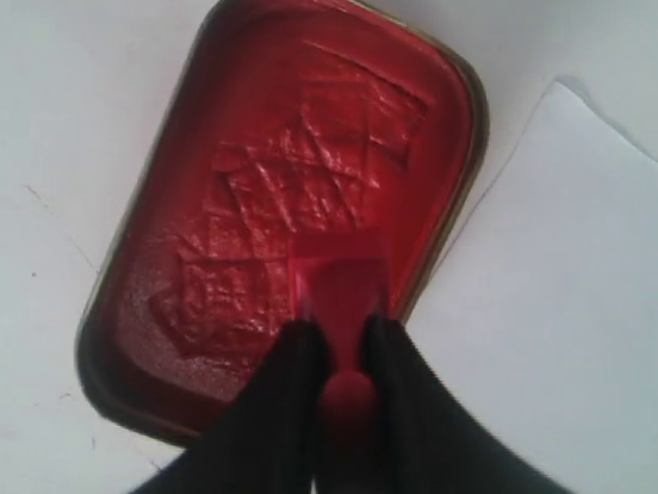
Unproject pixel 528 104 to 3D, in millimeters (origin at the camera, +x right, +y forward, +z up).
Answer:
(62, 180, 44)

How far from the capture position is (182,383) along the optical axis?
179 mm

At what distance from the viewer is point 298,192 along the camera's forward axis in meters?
0.169

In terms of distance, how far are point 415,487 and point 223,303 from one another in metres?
0.116

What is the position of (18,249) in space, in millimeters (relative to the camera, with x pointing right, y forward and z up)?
(-91, 174, -1)

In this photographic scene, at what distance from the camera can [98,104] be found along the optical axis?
0.165 m

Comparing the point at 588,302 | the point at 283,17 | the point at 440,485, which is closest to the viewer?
the point at 440,485

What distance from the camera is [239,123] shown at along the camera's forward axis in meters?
0.162

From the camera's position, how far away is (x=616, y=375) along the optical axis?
21.0 centimetres

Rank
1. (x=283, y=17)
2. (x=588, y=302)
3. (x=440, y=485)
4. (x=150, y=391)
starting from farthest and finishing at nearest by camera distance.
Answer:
(x=588, y=302)
(x=150, y=391)
(x=283, y=17)
(x=440, y=485)

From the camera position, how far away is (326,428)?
10.0 centimetres

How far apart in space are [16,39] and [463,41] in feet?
0.413

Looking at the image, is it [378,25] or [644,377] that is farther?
[644,377]

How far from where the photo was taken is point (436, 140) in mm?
167

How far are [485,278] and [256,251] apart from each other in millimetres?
76

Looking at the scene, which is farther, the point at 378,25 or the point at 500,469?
the point at 378,25

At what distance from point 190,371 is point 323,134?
0.081m

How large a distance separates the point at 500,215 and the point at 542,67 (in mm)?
47

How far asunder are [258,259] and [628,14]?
0.443ft

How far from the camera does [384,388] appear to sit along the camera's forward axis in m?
0.093

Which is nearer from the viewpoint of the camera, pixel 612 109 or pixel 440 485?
pixel 440 485

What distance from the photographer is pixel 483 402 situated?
20.6cm

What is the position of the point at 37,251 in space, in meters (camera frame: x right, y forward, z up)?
(-0.085, 0.175, -0.001)
